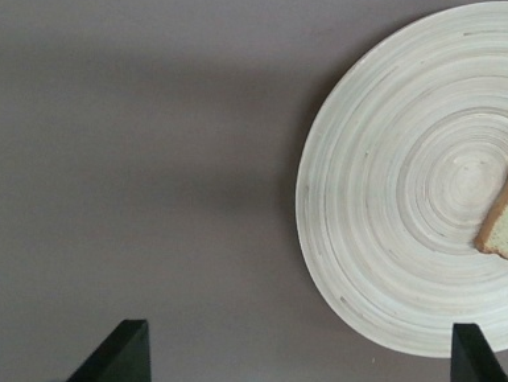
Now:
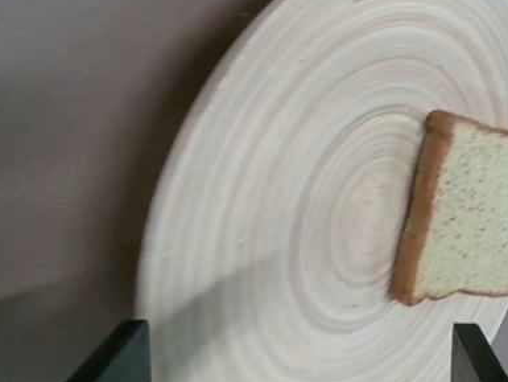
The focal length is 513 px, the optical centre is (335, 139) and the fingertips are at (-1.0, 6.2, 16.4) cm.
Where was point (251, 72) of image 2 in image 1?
[382, 60]
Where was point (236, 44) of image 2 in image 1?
[375, 45]
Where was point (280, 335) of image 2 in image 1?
[381, 222]
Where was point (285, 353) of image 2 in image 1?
[381, 235]
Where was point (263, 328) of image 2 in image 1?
[370, 211]
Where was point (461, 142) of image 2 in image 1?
out of view
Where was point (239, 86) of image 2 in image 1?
[373, 66]
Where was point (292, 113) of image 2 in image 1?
[413, 91]
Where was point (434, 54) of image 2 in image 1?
out of view
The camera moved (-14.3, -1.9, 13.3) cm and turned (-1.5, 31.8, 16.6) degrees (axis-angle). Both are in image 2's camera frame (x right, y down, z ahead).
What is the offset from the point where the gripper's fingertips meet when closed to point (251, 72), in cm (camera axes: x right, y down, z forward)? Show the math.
Match in image 1: (382, 60)
Lens distortion: small
Corrected for the turn = (382, 60) rotated by (1.5, -31.8, -16.6) degrees = (50, 69)
Disparity in x = 50 − 251 = -201 px
Pixels from centre = 50 − 335 = -285 px
Depth = (focal length × move right − pixels from centre × move ahead) / disparity = (513 × (-14.3) − (-285) × 13.3) / (-201) = (-7335.9 − (-3790.5)) / (-201) = -3545.4 / (-201) = 17.6 cm
Right of the camera = (x − centre x) × depth / focal length = (251 − 335) × 17.6 / 513 = -2.9 cm
Down from the camera = (y − centre y) × depth / focal length = (72 − 139) × 17.6 / 513 = -2.3 cm
From the fingertips = (right, down, depth) − fingertips = (-2.9, -2.3, 17.6) − (-1.0, 6.2, 16.4) = (-1.9, -8.5, 1.2) cm
Between the fingers? no
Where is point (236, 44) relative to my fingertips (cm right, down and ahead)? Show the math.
Match in image 1: (375, 45)
Lens distortion: small
Corrected for the turn = (375, 45) rotated by (1.5, -31.8, -16.6) degrees = (36, 54)
Disparity in x = 36 − 236 = -200 px
Pixels from centre = 36 − 335 = -299 px
Depth = (focal length × move right − pixels from centre × move ahead) / disparity = (513 × (-14.3) − (-299) × 13.3) / (-200) = (-7335.9 − (-3976.7)) / (-200) = -3359.2 / (-200) = 16.8 cm
Right of the camera = (x − centre x) × depth / focal length = (236 − 335) × 16.8 / 513 = -3.2 cm
Down from the camera = (y − centre y) × depth / focal length = (44 − 139) × 16.8 / 513 = -3.1 cm
From the fingertips = (right, down, depth) − fingertips = (-3.2, -3.1, 16.8) − (-1.0, 6.2, 16.4) = (-2.2, -9.3, 0.4) cm
Between the fingers? no
